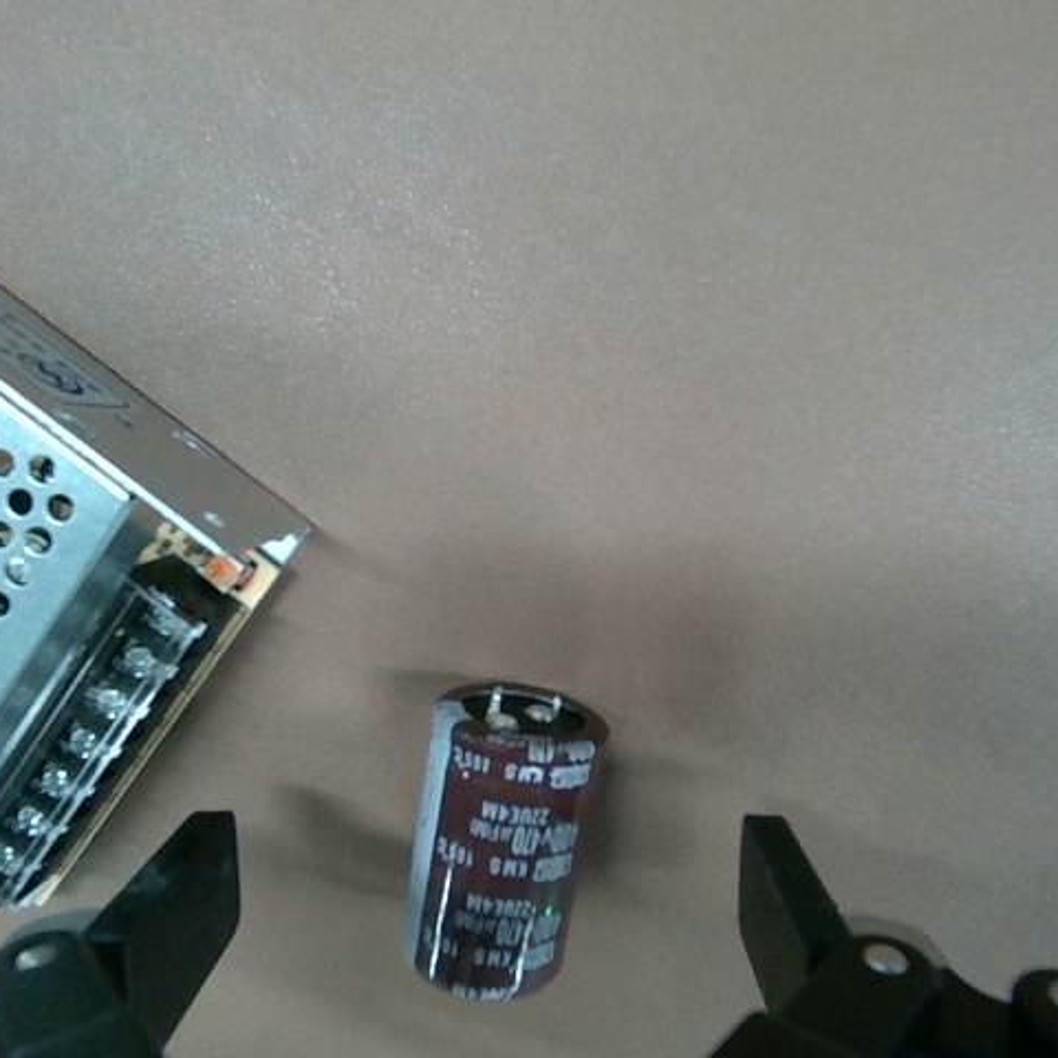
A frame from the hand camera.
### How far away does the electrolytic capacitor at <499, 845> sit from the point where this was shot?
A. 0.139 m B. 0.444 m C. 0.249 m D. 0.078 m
A

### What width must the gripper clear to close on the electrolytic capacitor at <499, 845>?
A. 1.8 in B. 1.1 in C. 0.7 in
B

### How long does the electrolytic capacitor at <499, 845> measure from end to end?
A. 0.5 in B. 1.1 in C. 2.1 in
C

